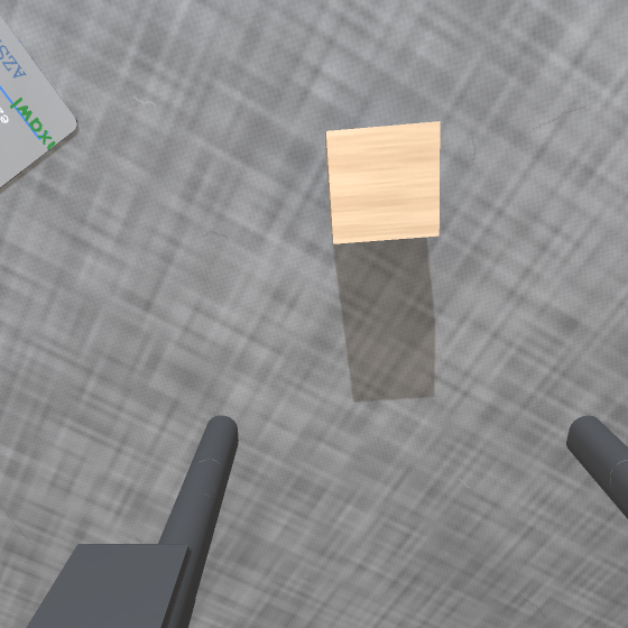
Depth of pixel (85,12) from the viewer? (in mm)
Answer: 148 mm
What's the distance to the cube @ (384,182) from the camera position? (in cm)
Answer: 13.1 cm
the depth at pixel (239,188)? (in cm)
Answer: 16.4 cm
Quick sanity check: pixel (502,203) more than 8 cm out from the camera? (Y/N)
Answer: Y
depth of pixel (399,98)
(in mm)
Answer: 154 mm
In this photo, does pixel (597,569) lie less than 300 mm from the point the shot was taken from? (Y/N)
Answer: Y
